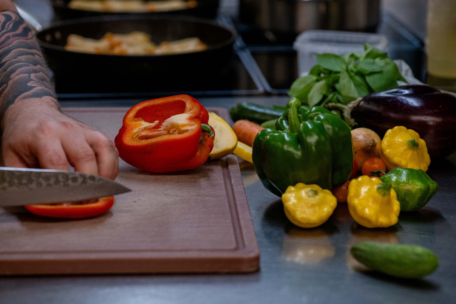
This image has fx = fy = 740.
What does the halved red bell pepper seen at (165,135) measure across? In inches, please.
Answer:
3.9 inches
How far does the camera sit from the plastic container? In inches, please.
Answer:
42.9 inches
